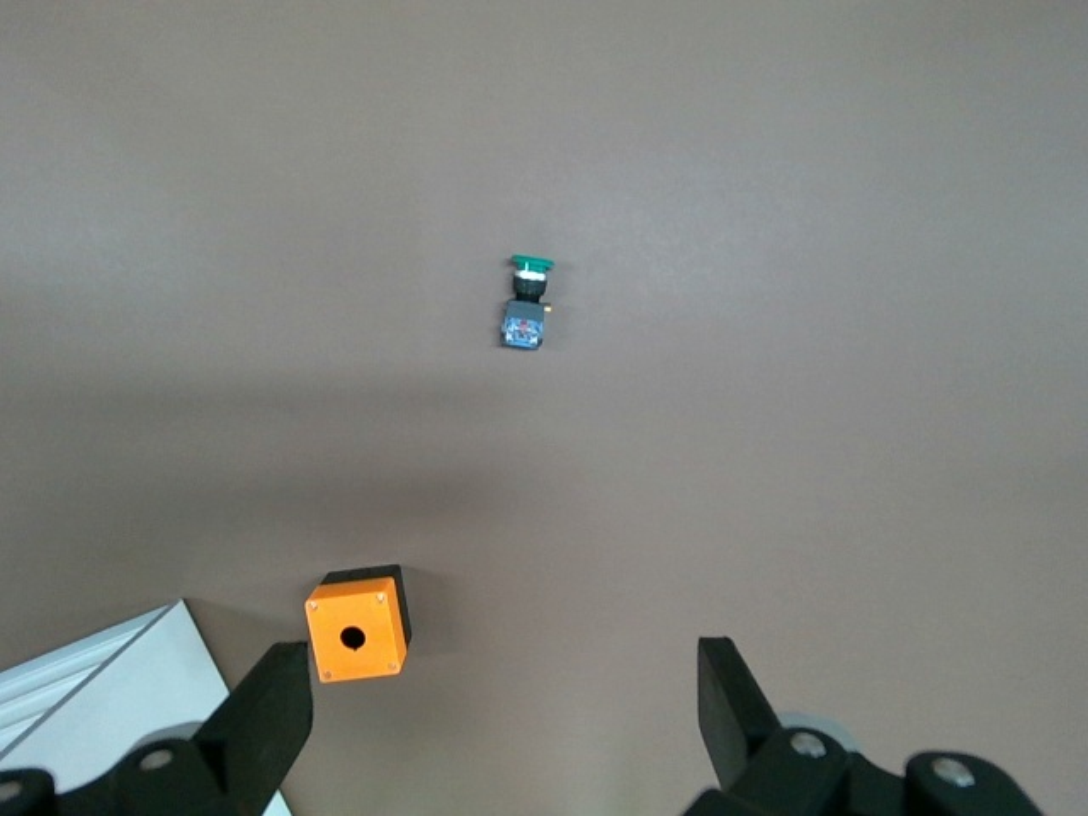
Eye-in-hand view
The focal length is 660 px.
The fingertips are 444 mm off the tabletop.
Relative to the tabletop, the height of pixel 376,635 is 63 mm.
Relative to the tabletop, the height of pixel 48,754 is 207 mm.
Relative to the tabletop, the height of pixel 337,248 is 0 mm.
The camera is 595 mm above the tabletop.
